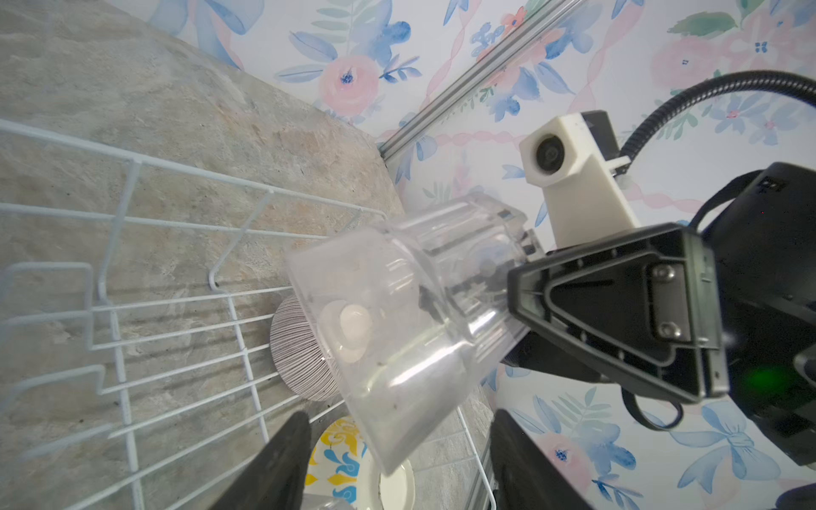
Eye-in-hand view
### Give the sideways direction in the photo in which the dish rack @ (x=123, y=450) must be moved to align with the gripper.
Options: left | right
right

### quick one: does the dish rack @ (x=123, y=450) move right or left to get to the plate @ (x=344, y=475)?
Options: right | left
right

